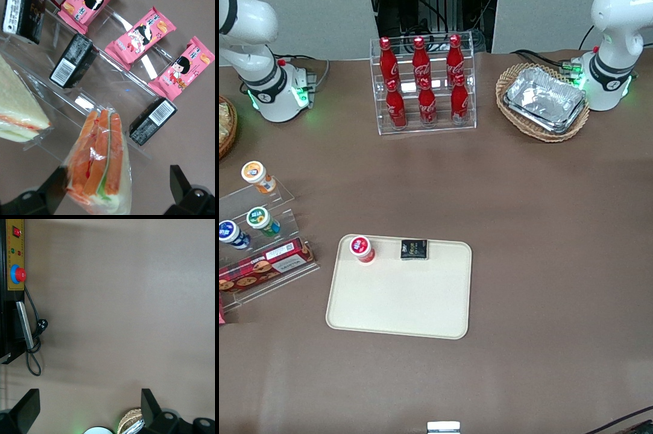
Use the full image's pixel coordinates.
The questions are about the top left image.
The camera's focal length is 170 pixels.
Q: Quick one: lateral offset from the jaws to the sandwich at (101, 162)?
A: For the sandwich at (101, 162): 0.017 m to the left.
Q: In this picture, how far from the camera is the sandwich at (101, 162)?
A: I'd say 0.151 m.
